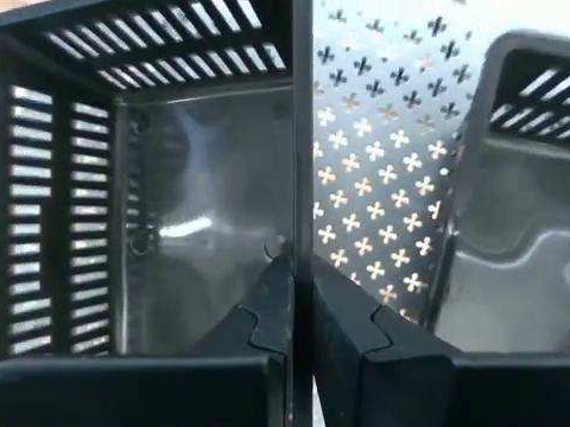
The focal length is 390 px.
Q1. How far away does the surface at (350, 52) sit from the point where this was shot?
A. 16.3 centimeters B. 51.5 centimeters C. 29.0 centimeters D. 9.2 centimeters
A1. C

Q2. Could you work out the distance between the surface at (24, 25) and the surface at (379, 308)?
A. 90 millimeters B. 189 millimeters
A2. B

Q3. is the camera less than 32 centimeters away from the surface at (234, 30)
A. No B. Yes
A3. B

